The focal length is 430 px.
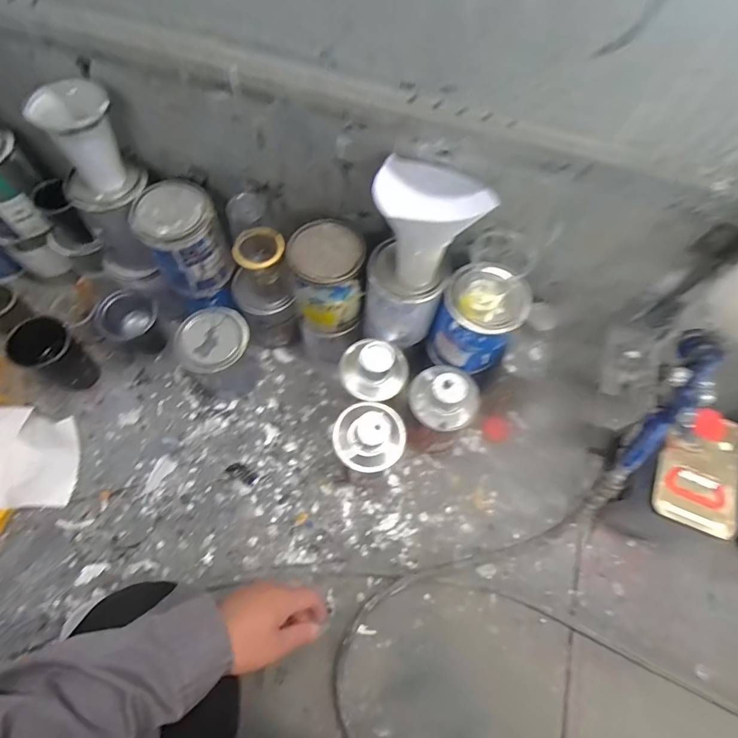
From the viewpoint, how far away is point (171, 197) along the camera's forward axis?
621 mm

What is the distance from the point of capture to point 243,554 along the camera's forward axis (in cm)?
67.5

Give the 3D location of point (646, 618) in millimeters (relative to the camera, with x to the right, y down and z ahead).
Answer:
(438, 394, 685)

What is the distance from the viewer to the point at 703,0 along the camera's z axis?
0.320 m

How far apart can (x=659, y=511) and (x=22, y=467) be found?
91.7cm

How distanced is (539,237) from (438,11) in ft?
0.909

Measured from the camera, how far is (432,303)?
592mm

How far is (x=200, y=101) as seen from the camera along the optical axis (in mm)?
531

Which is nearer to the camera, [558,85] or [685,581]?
[558,85]

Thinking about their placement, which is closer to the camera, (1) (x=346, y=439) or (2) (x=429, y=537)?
(1) (x=346, y=439)

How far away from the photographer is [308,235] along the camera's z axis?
1.934 feet

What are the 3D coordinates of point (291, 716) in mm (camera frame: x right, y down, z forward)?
(-108, 482, 604)

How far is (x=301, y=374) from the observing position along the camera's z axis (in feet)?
2.634

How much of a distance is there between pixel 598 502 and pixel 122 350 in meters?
0.817

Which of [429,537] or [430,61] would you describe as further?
[429,537]

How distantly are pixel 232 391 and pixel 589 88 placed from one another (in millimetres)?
654

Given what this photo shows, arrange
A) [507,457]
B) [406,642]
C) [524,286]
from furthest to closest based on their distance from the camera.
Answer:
[507,457] > [406,642] > [524,286]

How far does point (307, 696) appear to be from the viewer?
61.4 centimetres

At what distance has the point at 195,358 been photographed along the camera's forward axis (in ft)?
2.182

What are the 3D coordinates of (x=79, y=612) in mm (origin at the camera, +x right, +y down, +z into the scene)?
(-421, 353, 631)

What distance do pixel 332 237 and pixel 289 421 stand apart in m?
0.329

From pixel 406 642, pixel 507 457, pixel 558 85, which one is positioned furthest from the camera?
pixel 507 457

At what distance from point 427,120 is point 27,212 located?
65.9 centimetres
